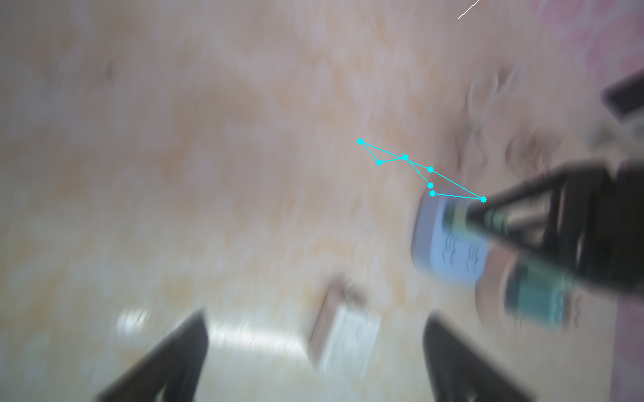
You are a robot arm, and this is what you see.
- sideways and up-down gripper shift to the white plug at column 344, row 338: Right 0.03 metres, down 0.11 metres
